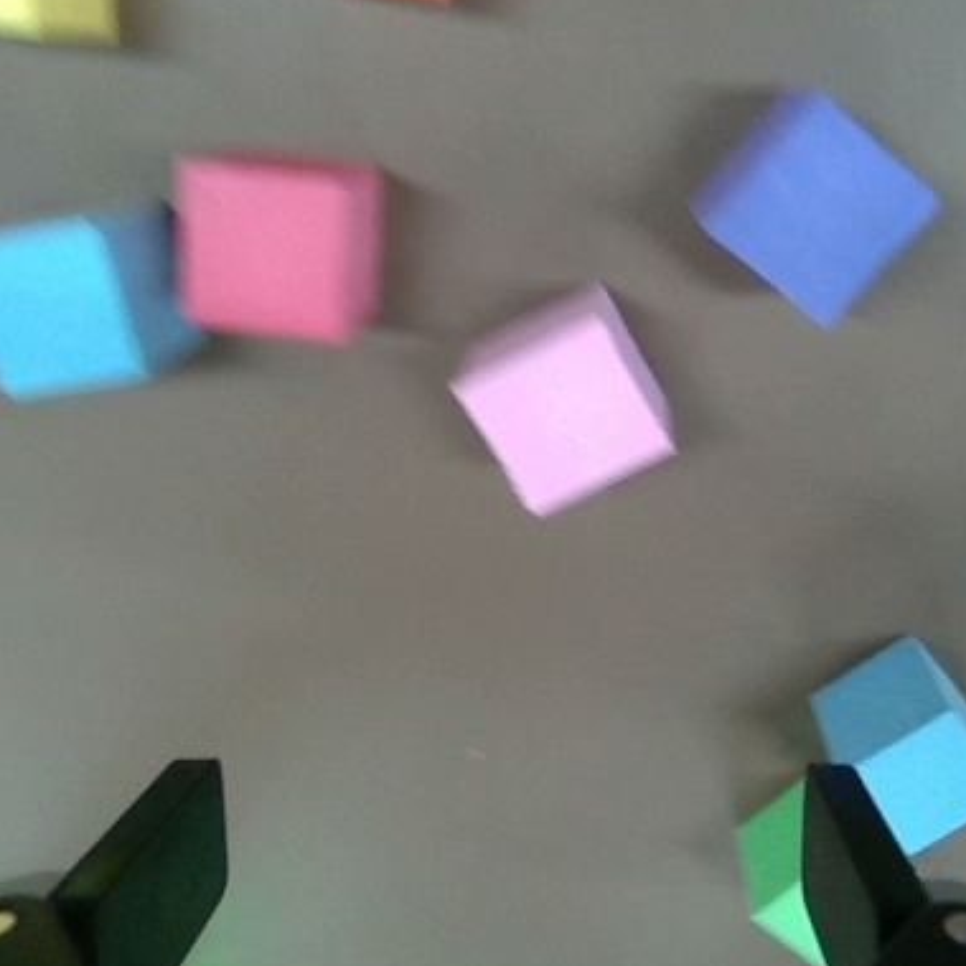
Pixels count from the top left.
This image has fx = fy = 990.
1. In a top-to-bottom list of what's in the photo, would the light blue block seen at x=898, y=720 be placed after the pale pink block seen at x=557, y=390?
Yes
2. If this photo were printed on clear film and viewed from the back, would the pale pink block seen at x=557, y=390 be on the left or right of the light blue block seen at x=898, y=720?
Right
